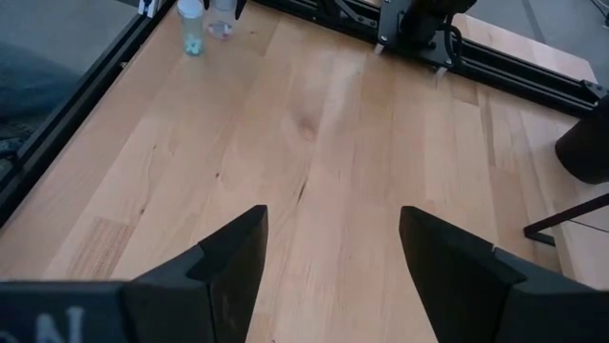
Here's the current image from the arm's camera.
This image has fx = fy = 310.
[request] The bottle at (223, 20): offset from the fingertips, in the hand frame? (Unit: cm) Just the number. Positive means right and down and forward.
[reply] [-11.6, -9.6, +34.0]
